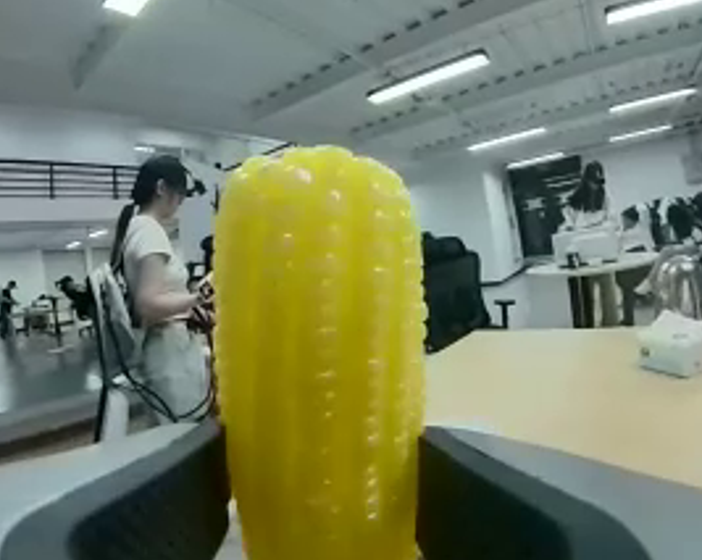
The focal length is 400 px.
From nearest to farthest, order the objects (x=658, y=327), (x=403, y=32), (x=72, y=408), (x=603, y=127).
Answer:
(x=658, y=327) → (x=72, y=408) → (x=403, y=32) → (x=603, y=127)

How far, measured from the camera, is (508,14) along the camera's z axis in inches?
96.96

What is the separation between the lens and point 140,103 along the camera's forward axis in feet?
10.221

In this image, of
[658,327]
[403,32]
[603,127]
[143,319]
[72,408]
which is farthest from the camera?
[603,127]

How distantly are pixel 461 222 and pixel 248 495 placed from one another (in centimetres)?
564.8

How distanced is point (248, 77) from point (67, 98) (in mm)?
1656

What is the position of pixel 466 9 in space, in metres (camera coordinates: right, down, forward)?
(0.938, -2.080, 2.611)

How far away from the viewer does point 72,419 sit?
2.414 meters

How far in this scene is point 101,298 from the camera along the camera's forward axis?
4.266 feet

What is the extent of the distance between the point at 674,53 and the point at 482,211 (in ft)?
9.979

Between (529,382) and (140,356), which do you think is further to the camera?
(140,356)

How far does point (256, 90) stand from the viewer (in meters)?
3.689

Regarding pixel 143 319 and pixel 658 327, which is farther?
pixel 143 319

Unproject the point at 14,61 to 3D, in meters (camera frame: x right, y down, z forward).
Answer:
(-2.564, -1.598, 2.130)

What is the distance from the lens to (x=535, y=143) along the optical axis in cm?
505.5

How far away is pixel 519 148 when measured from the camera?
5.166m

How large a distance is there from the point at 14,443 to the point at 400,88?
4.099 meters

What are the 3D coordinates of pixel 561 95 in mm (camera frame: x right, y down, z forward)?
(2771, -2311, 4490)

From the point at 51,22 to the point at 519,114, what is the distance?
5.281 metres

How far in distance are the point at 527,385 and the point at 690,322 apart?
1.225 feet

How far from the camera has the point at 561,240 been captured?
9.048 feet

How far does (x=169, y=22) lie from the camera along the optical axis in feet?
7.485

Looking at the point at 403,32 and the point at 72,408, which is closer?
the point at 72,408
